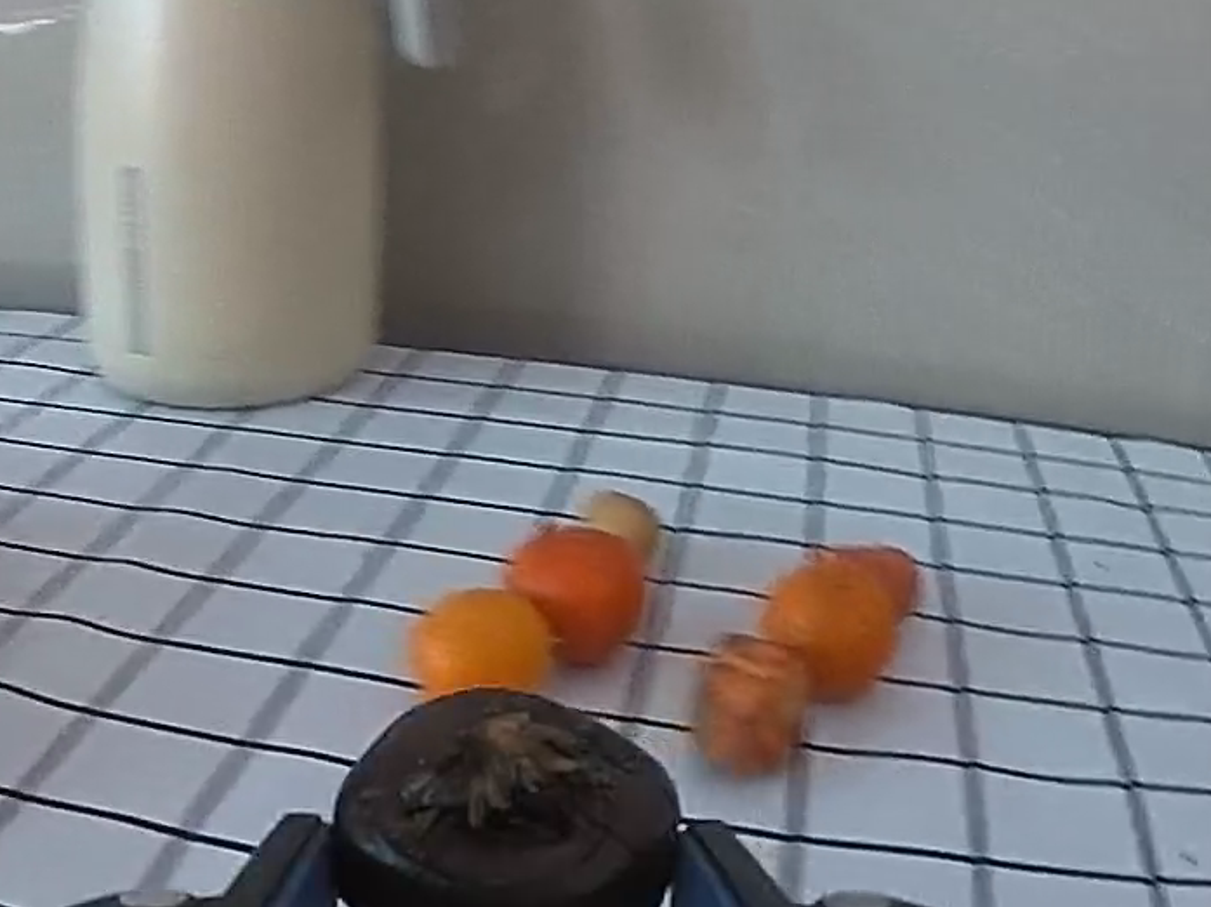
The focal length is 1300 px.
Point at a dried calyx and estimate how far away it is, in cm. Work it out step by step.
Location: (501, 772)
Endpoints: (420, 768), (614, 773)
Apparent span = sqrt((614 - 420)**2 + (773 - 768)**2) = 194 px
Actual span ~ 2.1 cm
Depth = focal length * actual span / apparent span = 1300 * 2.1 / 194 = 14.1 cm
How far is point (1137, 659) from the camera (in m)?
0.382
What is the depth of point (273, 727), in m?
0.340
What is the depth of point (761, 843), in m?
0.303
